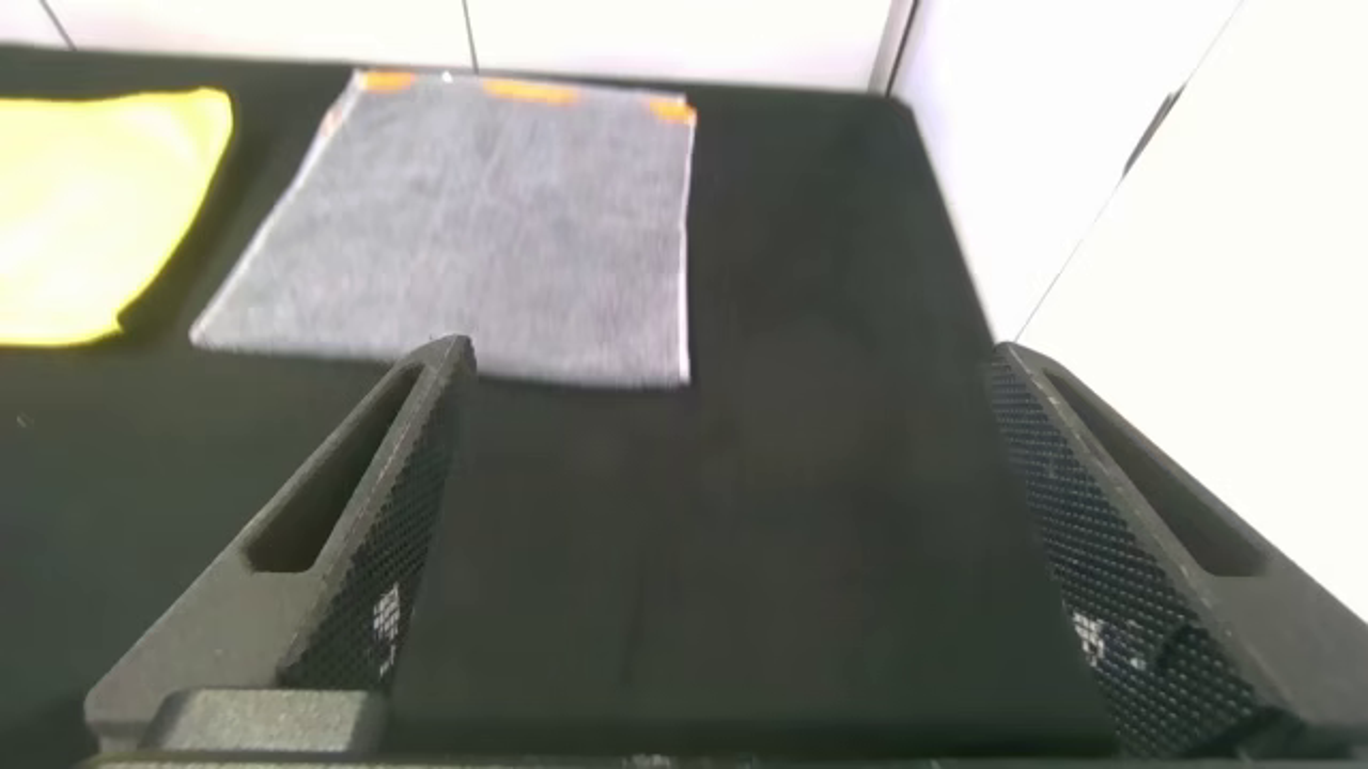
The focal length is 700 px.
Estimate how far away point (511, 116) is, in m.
0.623
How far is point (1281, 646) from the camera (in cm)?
6.9
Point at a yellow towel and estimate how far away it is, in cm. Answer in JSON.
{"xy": [107, 161], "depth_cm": 55.7}
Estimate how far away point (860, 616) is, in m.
0.369
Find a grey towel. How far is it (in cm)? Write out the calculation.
Location: (477, 221)
Endpoints: (278, 205), (683, 244)
Span in the image = √((683 − 278)² + (244 − 205)²) = 407 px
Physical span ≈ 31.7 cm
Depth = focal length × physical span / span in the image = 700 × 31.7 / 407 = 54.5 cm
